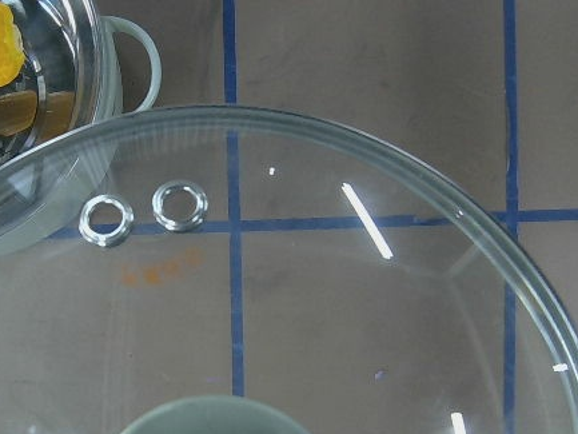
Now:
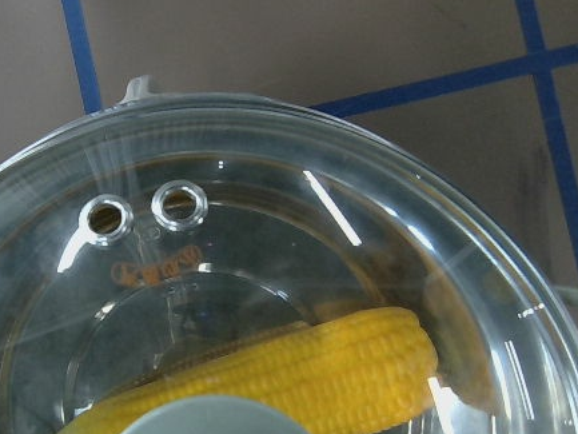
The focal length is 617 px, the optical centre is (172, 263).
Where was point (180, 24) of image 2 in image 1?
out of view
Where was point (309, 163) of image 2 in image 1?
out of view
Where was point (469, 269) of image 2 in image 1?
out of view
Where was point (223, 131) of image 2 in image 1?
out of view
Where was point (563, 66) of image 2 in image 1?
out of view
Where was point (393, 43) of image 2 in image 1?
out of view
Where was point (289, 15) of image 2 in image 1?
out of view
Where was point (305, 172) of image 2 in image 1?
out of view
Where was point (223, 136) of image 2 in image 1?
out of view
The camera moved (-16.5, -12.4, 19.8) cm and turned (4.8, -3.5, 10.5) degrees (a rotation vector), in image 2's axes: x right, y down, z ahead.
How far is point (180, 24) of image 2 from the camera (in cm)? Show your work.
Same point in image 1: out of view, so can't triangulate
Depth: about 33.9 cm
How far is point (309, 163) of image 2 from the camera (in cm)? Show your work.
Same point in image 1: out of view, so can't triangulate
Depth: about 22.2 cm
